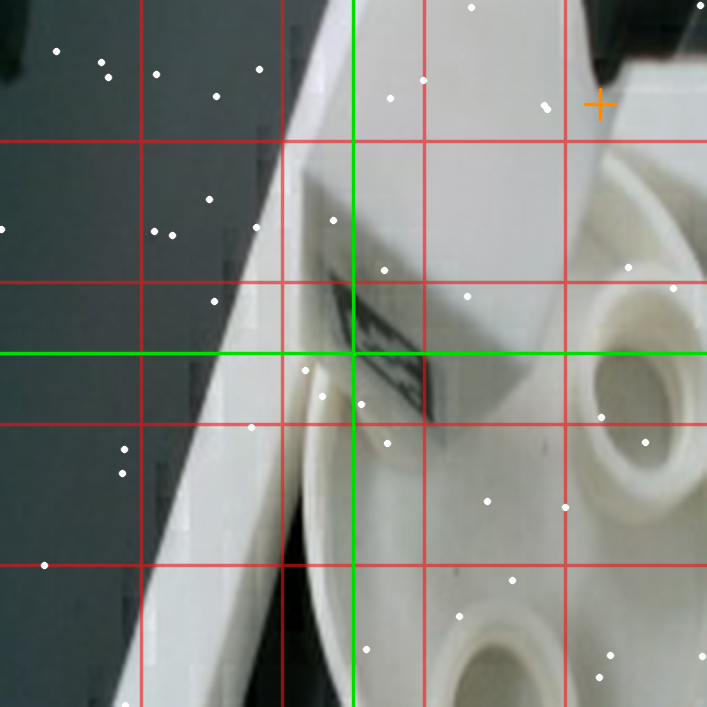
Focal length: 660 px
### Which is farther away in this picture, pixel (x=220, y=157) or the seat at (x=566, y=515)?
pixel (x=220, y=157)

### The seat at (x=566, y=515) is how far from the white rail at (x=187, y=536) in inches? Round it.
4 inches

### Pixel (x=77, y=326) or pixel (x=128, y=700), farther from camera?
pixel (x=77, y=326)

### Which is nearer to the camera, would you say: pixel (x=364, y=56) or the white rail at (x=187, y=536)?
pixel (x=364, y=56)

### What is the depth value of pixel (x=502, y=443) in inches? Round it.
7 inches

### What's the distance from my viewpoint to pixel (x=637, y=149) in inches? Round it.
6 inches

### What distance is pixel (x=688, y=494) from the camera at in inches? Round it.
6 inches

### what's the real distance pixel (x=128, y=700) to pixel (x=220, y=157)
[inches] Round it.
4 inches

